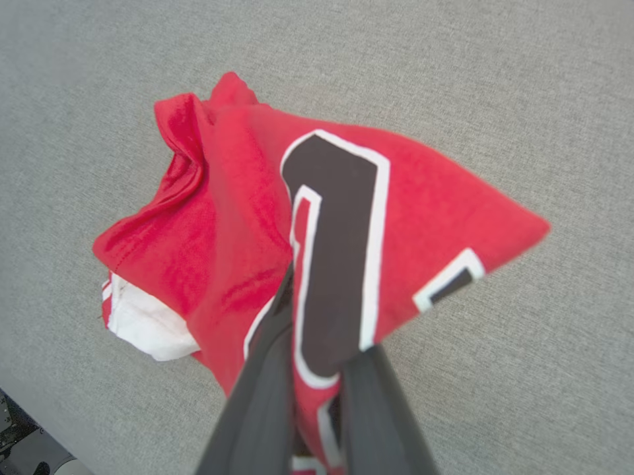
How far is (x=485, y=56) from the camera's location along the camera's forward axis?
8.99 inches

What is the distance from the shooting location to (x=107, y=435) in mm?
217

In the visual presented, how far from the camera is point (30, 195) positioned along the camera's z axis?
25.5 cm

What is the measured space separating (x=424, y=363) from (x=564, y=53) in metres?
0.232

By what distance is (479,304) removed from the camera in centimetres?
18.8

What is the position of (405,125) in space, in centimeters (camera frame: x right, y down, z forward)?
(5.9, -7.5, 21.9)

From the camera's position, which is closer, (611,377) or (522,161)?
(611,377)

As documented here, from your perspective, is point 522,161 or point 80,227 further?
point 80,227

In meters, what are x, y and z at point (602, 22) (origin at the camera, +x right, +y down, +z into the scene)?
(0.210, -0.158, 0.233)

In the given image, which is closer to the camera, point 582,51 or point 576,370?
point 576,370

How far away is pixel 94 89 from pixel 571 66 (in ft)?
1.207

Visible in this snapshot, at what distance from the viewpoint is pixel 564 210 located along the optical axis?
0.639 feet

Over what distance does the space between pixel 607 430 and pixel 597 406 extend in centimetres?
1.3

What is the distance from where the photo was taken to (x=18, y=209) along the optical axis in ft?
0.839

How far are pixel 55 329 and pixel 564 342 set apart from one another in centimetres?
33.8

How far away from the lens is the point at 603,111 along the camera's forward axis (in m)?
0.209

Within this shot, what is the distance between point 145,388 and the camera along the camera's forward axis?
0.212 metres
